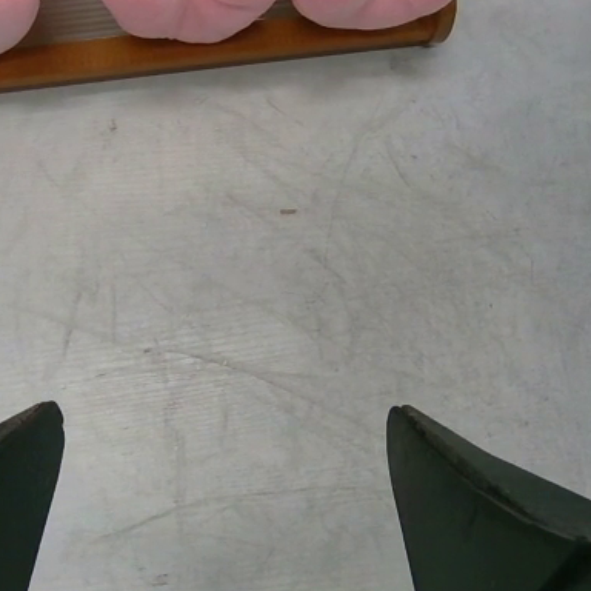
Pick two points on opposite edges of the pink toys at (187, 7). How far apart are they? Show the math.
Actual size ≈ 8.7 cm
Endpoints: (106, 7), (268, 7)
Size in pixels = 268 - 106 = 162 px
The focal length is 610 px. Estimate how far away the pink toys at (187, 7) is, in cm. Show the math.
Depth = focal length · actual size / size in pixels = 610 · 8.7 / 162 = 32.8 cm
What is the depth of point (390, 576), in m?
0.345
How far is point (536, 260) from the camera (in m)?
0.382
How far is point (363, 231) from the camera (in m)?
0.379
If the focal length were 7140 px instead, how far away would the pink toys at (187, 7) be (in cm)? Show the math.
Depth = focal length · actual size / size in pixels = 7140 · 8.7 / 162 = 383.4 cm
